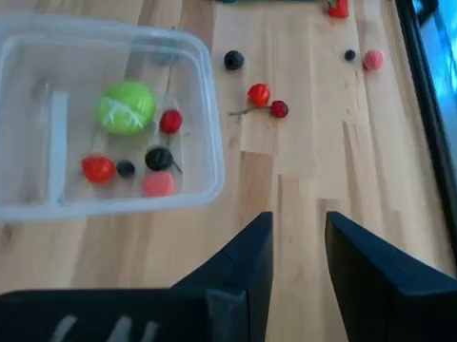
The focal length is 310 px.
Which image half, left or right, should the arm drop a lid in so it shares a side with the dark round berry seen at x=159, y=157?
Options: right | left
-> left
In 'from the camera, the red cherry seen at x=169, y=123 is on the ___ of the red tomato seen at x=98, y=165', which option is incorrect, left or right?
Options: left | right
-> left
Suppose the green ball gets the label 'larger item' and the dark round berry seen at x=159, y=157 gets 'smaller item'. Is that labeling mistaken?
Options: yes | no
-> no
